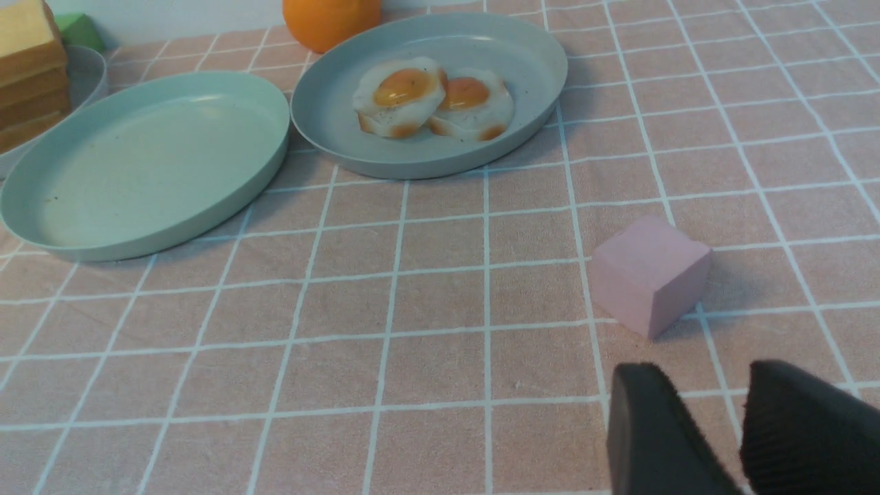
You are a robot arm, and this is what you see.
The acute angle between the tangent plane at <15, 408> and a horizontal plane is 0°.
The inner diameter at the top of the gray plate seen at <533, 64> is 7.0 inches.
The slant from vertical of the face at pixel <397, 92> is 72°.
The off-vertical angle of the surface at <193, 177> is 89°.
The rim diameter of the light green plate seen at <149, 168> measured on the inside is 7.1 inches.
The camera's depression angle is 44°.
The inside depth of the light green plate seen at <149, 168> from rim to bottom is 0.7 inches.
